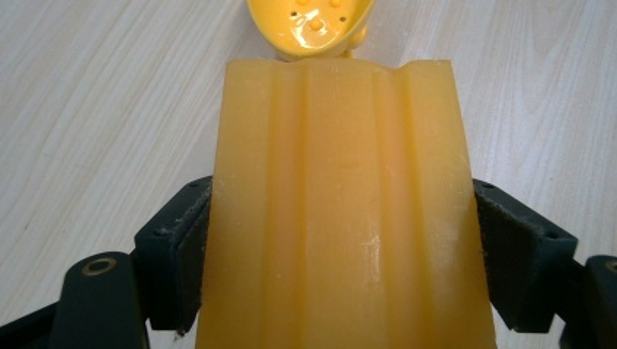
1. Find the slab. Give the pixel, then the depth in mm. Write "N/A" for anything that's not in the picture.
(339, 211), 78 mm
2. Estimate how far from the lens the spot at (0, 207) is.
208 mm
